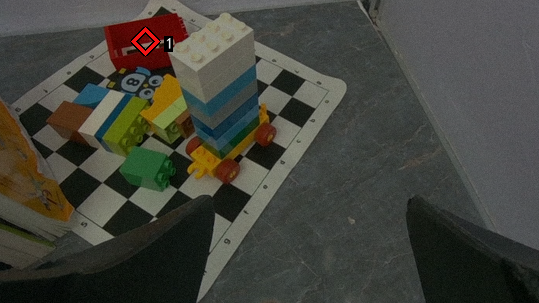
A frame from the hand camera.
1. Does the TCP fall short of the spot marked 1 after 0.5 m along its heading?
no
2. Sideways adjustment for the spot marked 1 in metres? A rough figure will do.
left by 0.24
